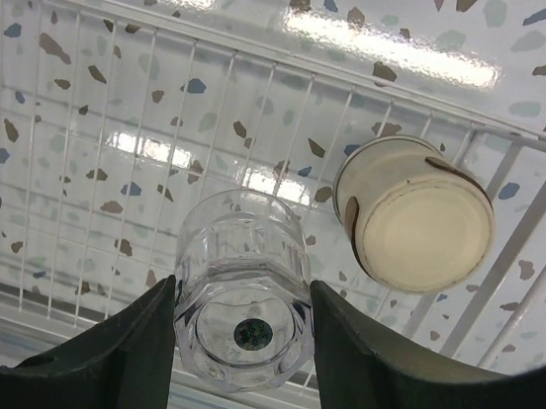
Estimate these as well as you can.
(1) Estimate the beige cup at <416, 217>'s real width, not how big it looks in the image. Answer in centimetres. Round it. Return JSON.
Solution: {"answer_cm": 7}
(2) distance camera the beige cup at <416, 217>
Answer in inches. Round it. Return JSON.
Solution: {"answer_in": 7}
